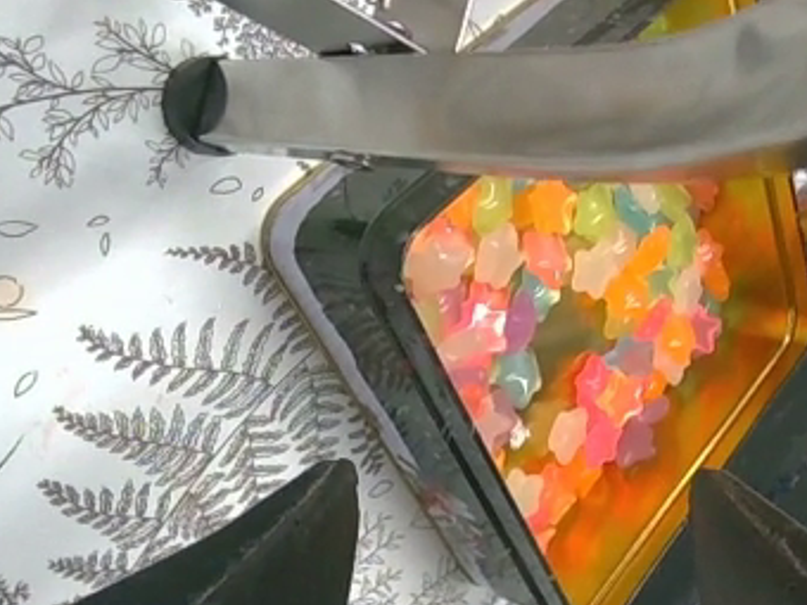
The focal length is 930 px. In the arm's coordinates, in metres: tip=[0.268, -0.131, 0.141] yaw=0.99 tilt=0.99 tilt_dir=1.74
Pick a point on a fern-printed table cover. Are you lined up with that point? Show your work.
Fern-printed table cover: pixel (3, 414)
Going straight down, the gripper lands at: (147, 353)
Error right in the picture ≈ -0.034 m
Error up in the picture ≈ -0.008 m
Picture right, in the arm's axes = (cos(yaw), sin(yaw)) = (cos(0.99), sin(0.99)) = (0.549, 0.836)
Picture up, in the arm's axes = (-sin(yaw), cos(yaw)) = (-0.836, 0.549)
Move = error right × picture right + error up × picture up = -0.034 × (0.549, 0.836) + (-0.008) × (-0.836, 0.549) = (-0.012, -0.033) m
New position = tip + move = (0.268, -0.131) + (-0.012, -0.033) = (0.256, -0.164) m
Length of the move = √((-0.012)² + (-0.033)²) = 0.035 m
Lined up (within 0.02 m)? 0.035 ≥ 0.02, so no
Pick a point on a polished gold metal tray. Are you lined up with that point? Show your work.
Polished gold metal tray: pixel (758, 307)
Going straight down, the gripper lands at: (147, 353)
Error right in the picture ≈ 0.252 m
Error up in the picture ≈ -0.021 m, after correcting for the viewing angle (in raw pixels, the point is above the landing spot)
Picture right, in the arm's axes = (cos(yaw), sin(yaw)) = (cos(0.99), sin(0.99)) = (0.549, 0.836)
Picture up, in the arm's axes = (-sin(yaw), cos(yaw)) = (-0.836, 0.549)
Move = error right × picture right + error up × picture up = 0.252 × (0.549, 0.836) + (-0.021) × (-0.836, 0.549) = (0.156, 0.199) m
New position = tip + move = (0.268, -0.131) + (0.156, 0.199) = (0.424, 0.068) m
Length of the move = √(0.156² + 0.199²) = 0.253 m
Lined up (within 0.02 m)? 0.253 ≥ 0.02, so no
